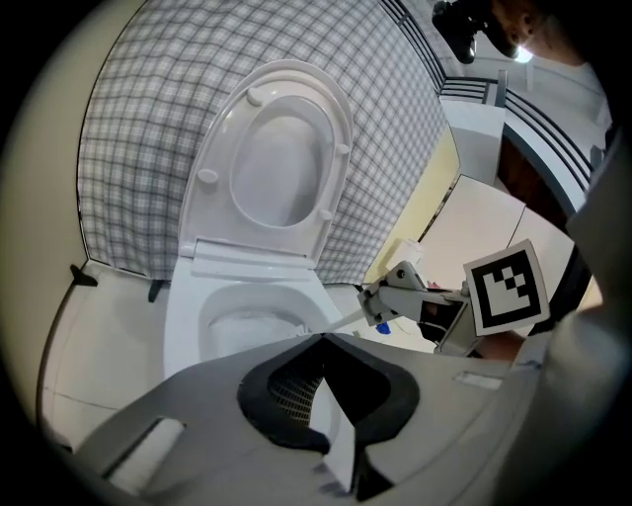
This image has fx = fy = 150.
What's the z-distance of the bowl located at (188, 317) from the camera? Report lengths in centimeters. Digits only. 18.1
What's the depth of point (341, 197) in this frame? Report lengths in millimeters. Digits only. 743
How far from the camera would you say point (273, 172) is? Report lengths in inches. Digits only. 13.6
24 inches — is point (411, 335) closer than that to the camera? No
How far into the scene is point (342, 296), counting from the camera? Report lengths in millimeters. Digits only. 1195
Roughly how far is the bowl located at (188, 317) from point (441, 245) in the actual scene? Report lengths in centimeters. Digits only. 206.8
